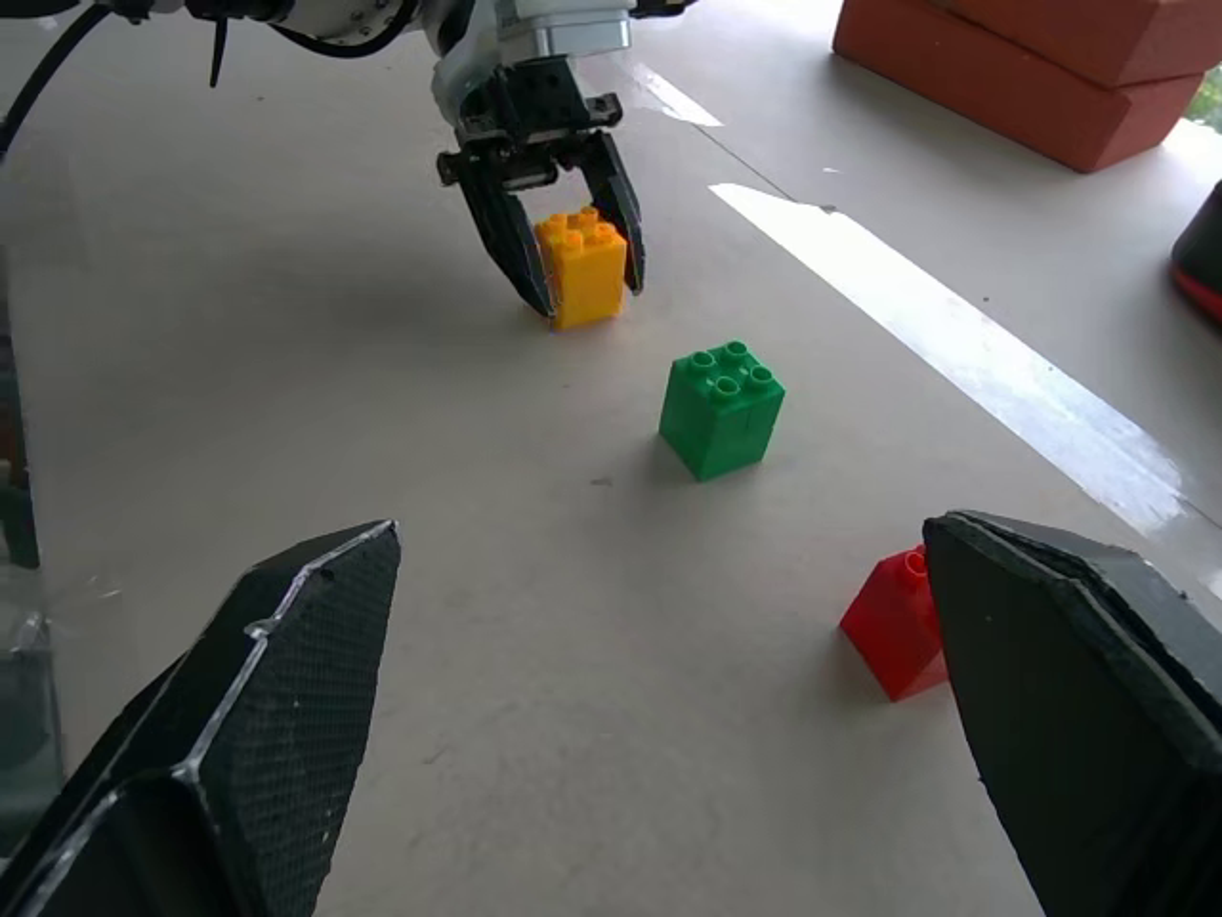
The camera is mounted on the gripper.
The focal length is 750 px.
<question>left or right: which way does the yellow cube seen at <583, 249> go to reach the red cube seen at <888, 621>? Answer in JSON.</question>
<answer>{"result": "right"}</answer>
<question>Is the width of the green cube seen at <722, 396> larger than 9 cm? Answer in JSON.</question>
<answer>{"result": false}</answer>
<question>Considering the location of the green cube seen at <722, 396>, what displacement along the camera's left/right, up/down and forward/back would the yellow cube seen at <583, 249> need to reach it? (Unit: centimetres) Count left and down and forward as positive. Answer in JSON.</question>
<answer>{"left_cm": -5.0, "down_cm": 6.7, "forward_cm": -5.5}</answer>
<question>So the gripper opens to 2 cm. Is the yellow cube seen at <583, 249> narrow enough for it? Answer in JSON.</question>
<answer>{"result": false}</answer>
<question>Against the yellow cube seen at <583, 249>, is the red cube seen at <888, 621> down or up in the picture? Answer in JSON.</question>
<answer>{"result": "down"}</answer>
